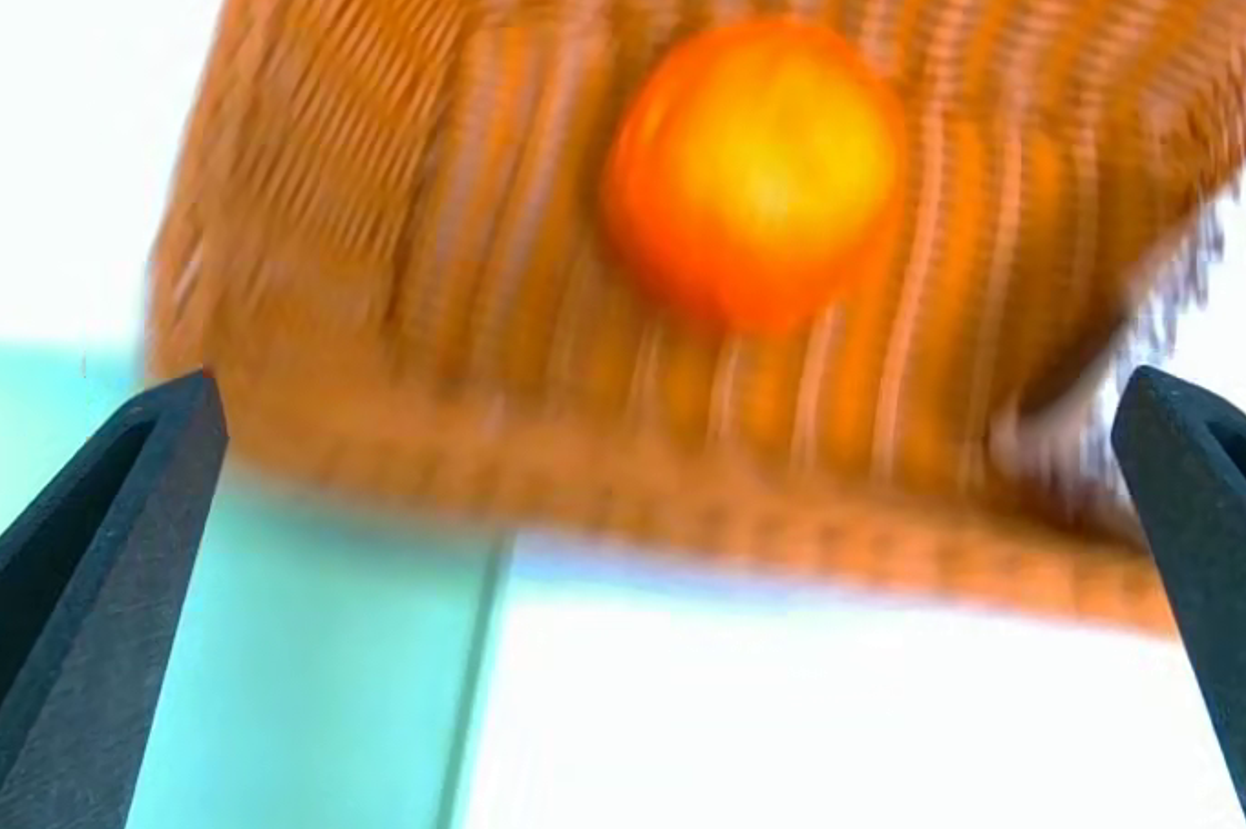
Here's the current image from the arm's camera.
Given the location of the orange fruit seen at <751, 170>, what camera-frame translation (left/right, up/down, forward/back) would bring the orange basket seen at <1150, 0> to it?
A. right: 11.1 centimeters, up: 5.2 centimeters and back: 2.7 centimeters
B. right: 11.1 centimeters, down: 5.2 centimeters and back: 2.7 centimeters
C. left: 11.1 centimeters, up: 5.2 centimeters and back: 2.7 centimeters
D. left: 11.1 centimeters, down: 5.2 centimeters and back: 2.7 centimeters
D
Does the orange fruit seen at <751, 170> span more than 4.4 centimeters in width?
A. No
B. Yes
B
